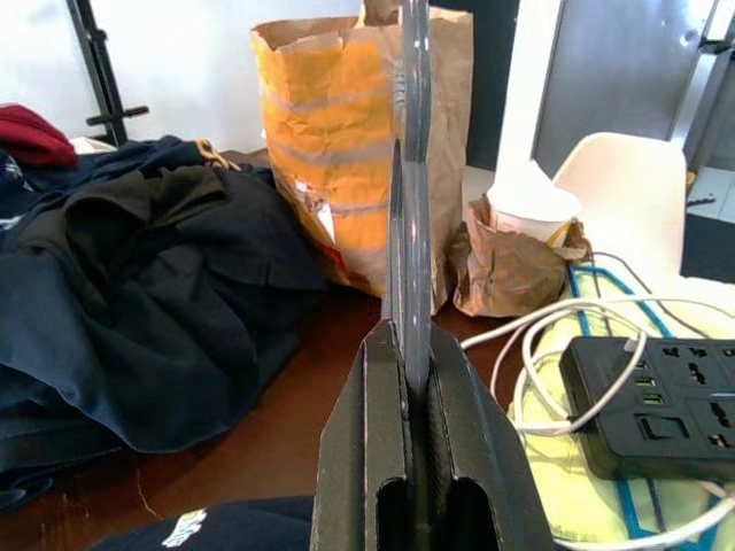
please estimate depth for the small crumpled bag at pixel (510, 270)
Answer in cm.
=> 45.3 cm.
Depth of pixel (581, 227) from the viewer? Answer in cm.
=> 46.7 cm.
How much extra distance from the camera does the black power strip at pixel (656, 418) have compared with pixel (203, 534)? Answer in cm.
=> 5.2 cm.
